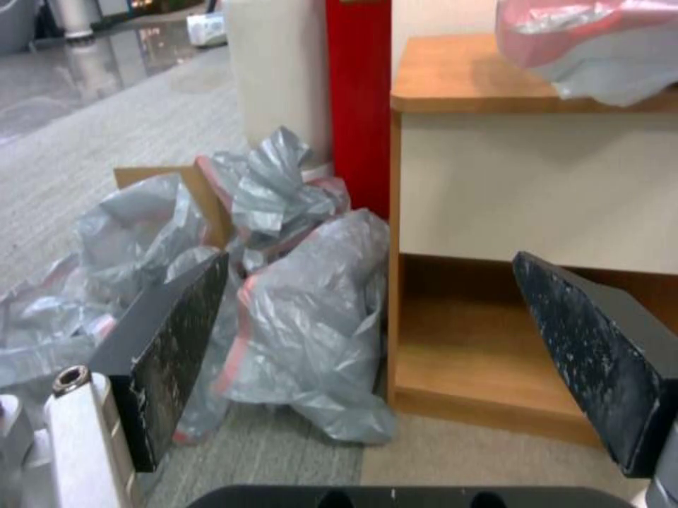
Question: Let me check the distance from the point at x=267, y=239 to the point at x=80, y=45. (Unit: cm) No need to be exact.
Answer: 521 cm

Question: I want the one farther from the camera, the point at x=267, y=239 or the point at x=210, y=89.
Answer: The point at x=210, y=89

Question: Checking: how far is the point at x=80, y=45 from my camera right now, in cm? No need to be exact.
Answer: 443 cm

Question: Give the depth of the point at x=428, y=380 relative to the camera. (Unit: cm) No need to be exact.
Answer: 59 cm

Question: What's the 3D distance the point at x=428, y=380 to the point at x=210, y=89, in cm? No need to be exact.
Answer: 238 cm

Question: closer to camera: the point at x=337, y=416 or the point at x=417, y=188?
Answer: The point at x=417, y=188

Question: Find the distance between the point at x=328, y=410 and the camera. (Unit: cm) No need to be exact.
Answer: 55 cm

